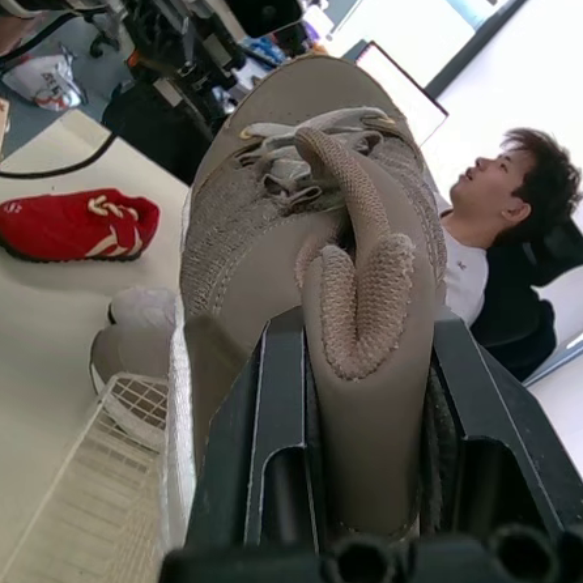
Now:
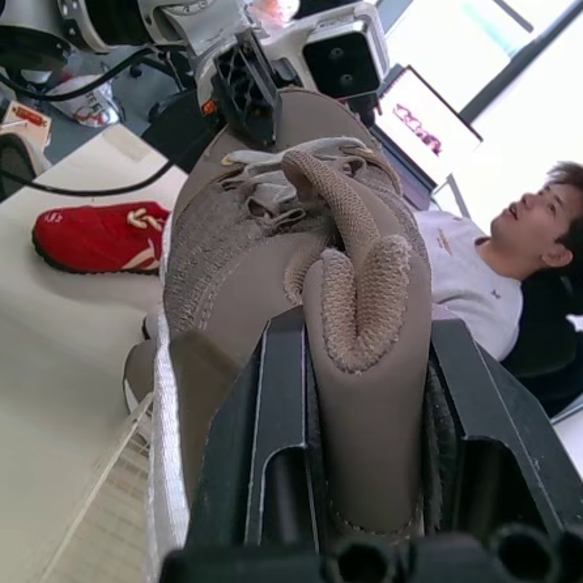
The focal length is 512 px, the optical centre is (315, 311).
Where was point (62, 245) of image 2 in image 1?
[22, 234]
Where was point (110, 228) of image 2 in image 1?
[71, 216]
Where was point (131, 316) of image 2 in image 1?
[95, 303]
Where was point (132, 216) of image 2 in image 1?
[93, 203]
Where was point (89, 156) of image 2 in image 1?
[48, 141]
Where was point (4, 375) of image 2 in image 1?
out of view
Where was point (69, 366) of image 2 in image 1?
[36, 353]
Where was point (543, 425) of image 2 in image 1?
on the gripper
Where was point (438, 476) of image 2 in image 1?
on the gripper
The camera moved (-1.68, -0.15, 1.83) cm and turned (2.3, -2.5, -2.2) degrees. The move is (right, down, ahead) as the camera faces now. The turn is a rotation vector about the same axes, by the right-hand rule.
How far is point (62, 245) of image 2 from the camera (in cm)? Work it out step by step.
In image 1: (22, 234)
Lens distortion: small
With the camera's turn undone = (22, 234) rotated by (-2.3, 2.5, 2.2) degrees = (55, 246)
Parallax in x = 55 − 62 = -7 px, too small to triangulate
Depth ≈ 47.0 cm
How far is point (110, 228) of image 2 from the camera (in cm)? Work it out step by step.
In image 1: (71, 216)
Lens distortion: small
With the camera's turn undone = (71, 216) rotated by (-2.3, 2.5, 2.2) degrees = (103, 230)
Parallax in x = 103 − 110 = -7 px, too small to triangulate
Depth ≈ 50.4 cm
